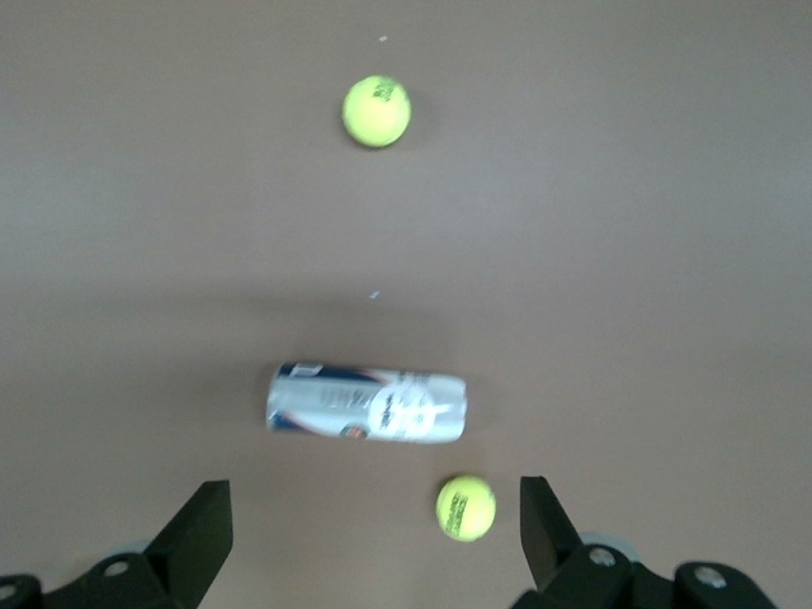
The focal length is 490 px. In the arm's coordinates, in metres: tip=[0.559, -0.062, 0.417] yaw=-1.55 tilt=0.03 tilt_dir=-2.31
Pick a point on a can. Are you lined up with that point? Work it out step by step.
Can: pixel (314, 399)
Spot straight below the gripper: (389, 310)
Gap right in the picture ~ -0.082 m
Gap up in the picture ~ -0.083 m
Picture right, in the arm's axes = (cos(yaw), sin(yaw)) = (cos(-1.55), sin(-1.55)) = (0.021, -1.000)
Picture up, in the arm's axes = (-sin(yaw), cos(yaw)) = (1.000, 0.021)
Move = gap right * picture right + gap up * picture up = -0.082 * (0.021, -1.000) + (-0.083) * (1.000, 0.021) = (-0.085, 0.080) m
New position = tip + move = (0.559, -0.062) + (-0.085, 0.080) = (0.474, 0.018) m
Length of the move = sqrt((-0.085)**2 + 0.080**2) = 0.117 m
Lined up (within 0.02 m)? 0.117 >= 0.02, so no
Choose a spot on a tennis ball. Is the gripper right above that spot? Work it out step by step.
Tennis ball: pixel (376, 113)
Spot straight below the gripper: (389, 310)
Gap right in the picture ~ -0.009 m
Gap up in the picture ~ 0.209 m
Picture right, in the arm's axes = (cos(yaw), sin(yaw)) = (cos(-1.55), sin(-1.55)) = (0.021, -1.000)
Picture up, in the arm's axes = (-sin(yaw), cos(yaw)) = (1.000, 0.021)
Move = gap right * picture right + gap up * picture up = -0.009 * (0.021, -1.000) + 0.209 * (1.000, 0.021) = (0.209, 0.013) m
New position = tip + move = (0.559, -0.062) + (0.209, 0.013) = (0.768, -0.049) m
Length of the move = sqrt(0.209**2 + 0.013**2) = 0.209 m
Lined up (within 0.02 m)? 0.209 >= 0.02, so no
